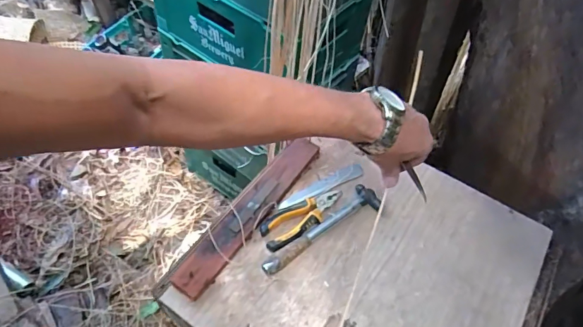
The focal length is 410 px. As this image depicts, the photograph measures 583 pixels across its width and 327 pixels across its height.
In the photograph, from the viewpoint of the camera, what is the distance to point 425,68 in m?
0.983

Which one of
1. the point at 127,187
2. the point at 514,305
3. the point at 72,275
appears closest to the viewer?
the point at 514,305

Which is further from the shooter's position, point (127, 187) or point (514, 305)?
point (127, 187)

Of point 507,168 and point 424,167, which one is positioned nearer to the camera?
point 424,167

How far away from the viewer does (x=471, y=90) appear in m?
0.893

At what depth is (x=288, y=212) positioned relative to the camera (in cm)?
69.7

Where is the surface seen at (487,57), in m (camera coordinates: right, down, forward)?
(0.395, -0.214, 0.832)

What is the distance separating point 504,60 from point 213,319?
2.348 feet

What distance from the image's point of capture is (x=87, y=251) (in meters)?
1.391

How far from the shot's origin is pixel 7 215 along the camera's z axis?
1463 millimetres

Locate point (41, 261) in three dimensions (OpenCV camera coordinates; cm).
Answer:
(-82.3, 32.5, 136.2)

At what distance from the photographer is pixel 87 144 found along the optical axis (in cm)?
30.1

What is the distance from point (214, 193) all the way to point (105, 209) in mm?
397

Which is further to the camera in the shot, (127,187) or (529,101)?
(127,187)

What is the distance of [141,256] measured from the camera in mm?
1393

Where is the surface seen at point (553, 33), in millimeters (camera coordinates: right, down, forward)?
(447, -223, 705)

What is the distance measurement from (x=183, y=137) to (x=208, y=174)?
3.894 feet

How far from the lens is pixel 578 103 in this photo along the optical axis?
0.705 meters

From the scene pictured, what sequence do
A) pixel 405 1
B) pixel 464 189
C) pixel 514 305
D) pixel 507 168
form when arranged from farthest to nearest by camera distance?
pixel 405 1 > pixel 507 168 > pixel 464 189 > pixel 514 305

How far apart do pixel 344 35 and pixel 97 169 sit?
1.116m

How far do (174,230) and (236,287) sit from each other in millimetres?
875

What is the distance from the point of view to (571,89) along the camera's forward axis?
70.9cm

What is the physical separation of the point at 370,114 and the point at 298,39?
0.285 meters
